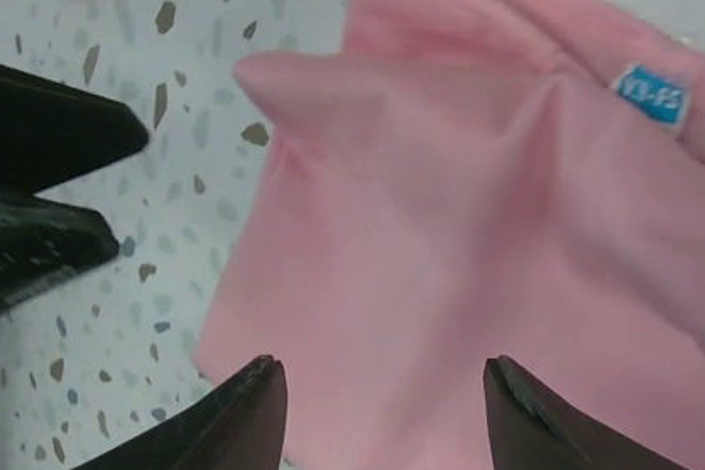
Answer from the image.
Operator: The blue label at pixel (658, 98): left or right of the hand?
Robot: Right.
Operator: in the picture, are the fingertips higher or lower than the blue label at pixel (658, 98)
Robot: Lower.
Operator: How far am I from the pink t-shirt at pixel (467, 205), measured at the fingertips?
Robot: Roughly 77 mm.
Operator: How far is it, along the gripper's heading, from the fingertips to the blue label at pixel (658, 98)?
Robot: Roughly 91 mm.
